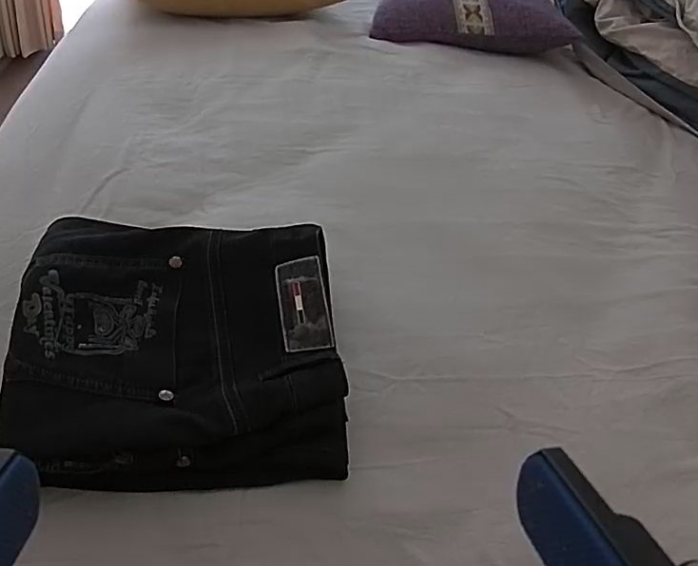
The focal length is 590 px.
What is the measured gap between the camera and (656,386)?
1.537 feet

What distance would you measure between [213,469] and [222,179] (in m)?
0.353

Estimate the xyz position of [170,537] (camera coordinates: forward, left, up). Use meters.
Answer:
(0.315, 0.104, -0.154)

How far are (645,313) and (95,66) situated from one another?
0.812 metres

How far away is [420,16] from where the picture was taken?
102.3cm

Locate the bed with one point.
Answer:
(466, 216)

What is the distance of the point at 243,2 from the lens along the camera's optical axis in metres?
0.980

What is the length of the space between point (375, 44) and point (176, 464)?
882 mm

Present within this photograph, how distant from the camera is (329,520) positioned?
0.342m

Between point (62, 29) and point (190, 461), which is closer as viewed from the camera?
point (190, 461)

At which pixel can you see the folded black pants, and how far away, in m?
[176, 353], 0.375 m

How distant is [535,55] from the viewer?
111.2cm

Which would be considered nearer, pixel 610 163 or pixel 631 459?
pixel 631 459

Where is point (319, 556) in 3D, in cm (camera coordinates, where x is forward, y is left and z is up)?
(32.2, 1.4, -16.3)

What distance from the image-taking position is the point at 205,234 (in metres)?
0.438

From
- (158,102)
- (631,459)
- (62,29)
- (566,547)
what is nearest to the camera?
(566,547)

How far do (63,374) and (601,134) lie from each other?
2.760 feet

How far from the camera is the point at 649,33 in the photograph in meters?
0.958

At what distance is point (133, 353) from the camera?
368mm
